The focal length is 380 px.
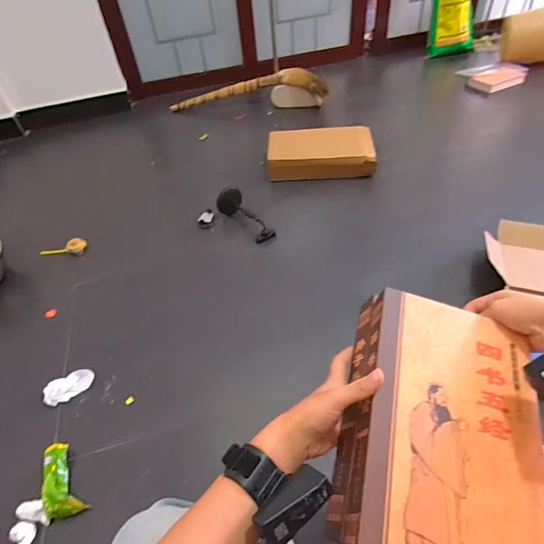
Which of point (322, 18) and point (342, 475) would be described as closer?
point (342, 475)

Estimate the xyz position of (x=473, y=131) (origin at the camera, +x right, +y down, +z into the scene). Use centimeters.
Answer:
(116.8, -81.5, 219.5)

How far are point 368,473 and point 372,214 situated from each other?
4.607 ft

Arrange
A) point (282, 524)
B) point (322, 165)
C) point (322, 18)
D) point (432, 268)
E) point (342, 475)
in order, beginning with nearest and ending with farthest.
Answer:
point (282, 524) < point (342, 475) < point (432, 268) < point (322, 165) < point (322, 18)

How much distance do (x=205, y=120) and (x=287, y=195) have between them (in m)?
0.897

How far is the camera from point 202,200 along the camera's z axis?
1.903 meters

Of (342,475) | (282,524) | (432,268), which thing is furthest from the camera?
(432,268)

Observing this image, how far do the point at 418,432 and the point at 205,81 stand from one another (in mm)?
2611

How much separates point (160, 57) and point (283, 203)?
1.417 m

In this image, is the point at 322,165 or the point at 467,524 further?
the point at 322,165

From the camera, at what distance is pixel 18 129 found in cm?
210.2

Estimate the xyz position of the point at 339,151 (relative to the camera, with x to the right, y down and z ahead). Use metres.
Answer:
(0.278, -0.495, 1.557)

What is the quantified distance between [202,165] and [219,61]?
893 mm

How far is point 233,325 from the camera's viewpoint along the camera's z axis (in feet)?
3.913

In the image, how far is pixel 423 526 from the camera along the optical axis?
0.317 metres

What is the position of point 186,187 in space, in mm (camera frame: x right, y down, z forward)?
(-434, -431, 1920)

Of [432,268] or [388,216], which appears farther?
[388,216]

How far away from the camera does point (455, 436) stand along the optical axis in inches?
14.27

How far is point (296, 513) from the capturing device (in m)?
0.317

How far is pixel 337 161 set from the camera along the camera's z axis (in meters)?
1.561

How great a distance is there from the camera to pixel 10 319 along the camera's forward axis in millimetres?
1242

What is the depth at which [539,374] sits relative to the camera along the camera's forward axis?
350 mm

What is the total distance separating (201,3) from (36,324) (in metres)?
2.062
